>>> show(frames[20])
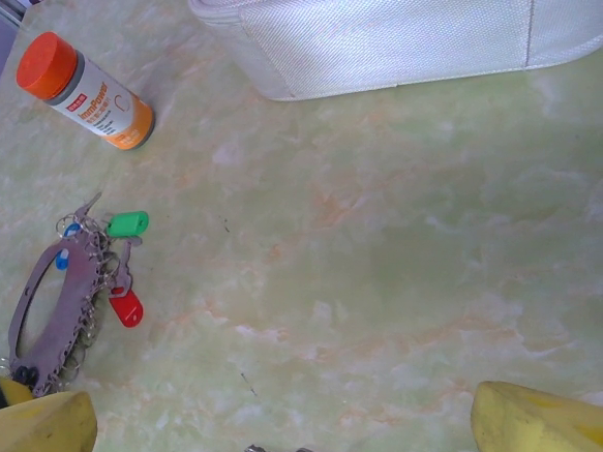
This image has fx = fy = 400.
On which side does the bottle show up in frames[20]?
left

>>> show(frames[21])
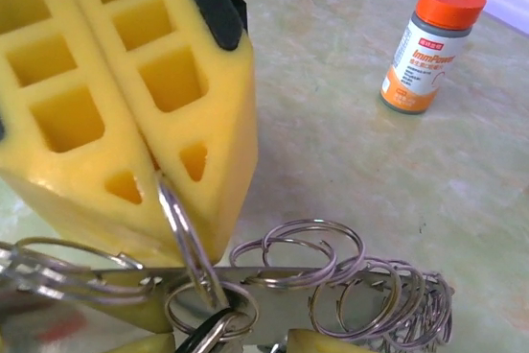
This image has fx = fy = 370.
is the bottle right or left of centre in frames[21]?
right

